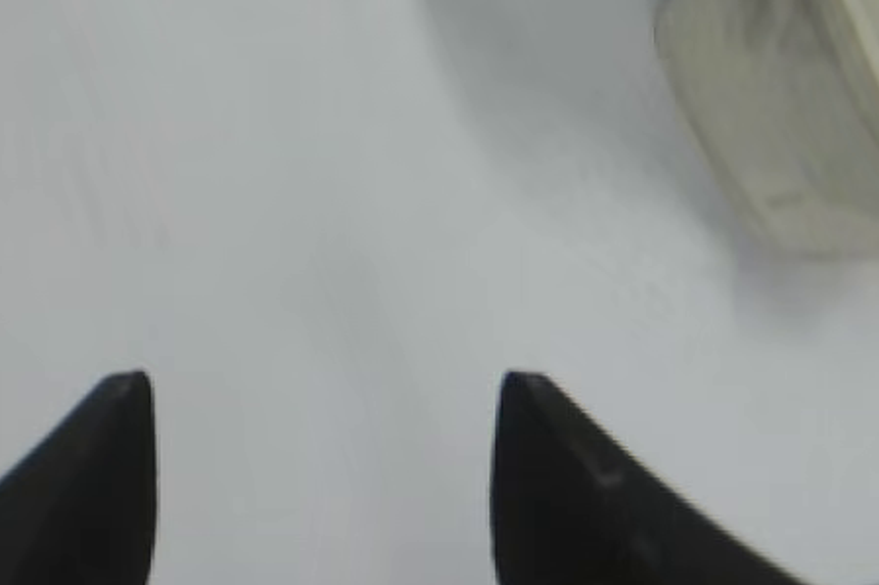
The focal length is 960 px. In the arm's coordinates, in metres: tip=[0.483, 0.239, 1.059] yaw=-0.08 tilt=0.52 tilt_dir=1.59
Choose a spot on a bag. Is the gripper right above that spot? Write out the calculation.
Bag: at (799, 81)
Where the gripper would land: (347, 373)
Error right in the image ≈ 0.144 m
Error up in the image ≈ 0.097 m
Image right, in the arm's axes = (cos(yaw), sin(yaw)) = (cos(-0.08), sin(-0.08)) = (0.997, -0.080)
Image up, in the arm's axes = (-sin(yaw), cos(yaw)) = (0.080, 0.997)
Move = error right × image right + error up × image up = 0.144 × (0.997, -0.080) + 0.097 × (0.080, 0.997) = (0.151, 0.085) m
Target = tip + move = (0.483, 0.239) + (0.151, 0.085) = (0.634, 0.324) m
Distance to move = √(0.151² + 0.085²) = 0.173 m
Lined up (within 0.02 m)? 0.173 ≥ 0.02, so no
